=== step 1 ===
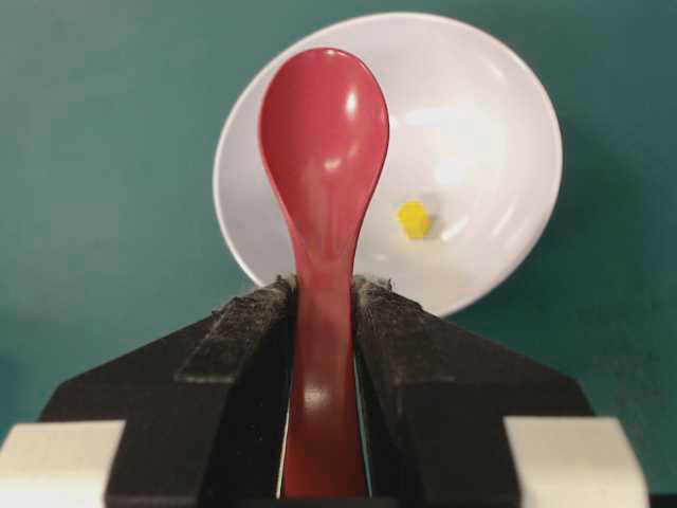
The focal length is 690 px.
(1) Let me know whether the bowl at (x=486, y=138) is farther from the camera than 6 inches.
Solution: yes
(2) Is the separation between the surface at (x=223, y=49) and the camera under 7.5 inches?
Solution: no
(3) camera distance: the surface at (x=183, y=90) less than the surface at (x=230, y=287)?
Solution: no
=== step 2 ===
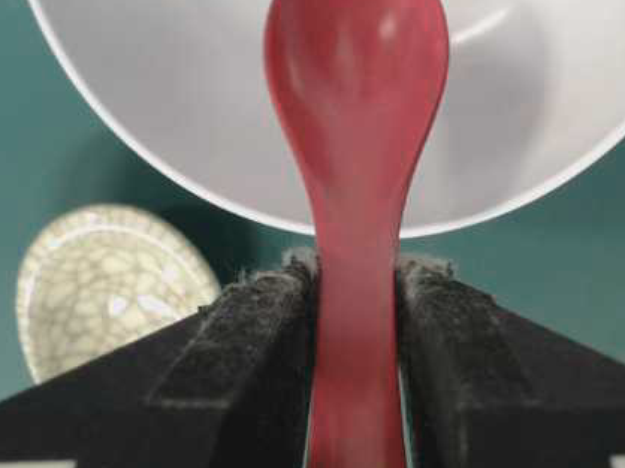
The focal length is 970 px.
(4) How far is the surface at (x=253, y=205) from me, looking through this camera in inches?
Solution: 8 inches
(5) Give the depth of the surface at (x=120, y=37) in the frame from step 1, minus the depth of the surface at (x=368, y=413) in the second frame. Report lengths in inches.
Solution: 12 inches
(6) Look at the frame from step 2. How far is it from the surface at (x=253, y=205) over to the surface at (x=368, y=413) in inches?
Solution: 3 inches
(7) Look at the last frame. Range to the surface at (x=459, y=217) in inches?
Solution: 8 inches
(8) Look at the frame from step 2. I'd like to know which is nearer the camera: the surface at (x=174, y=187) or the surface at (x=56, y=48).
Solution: the surface at (x=56, y=48)
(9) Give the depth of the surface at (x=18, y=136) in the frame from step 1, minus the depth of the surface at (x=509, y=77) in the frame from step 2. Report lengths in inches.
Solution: 9 inches
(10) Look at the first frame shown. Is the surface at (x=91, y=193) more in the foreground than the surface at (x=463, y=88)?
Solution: no
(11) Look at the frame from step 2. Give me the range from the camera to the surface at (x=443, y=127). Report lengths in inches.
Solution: 9 inches
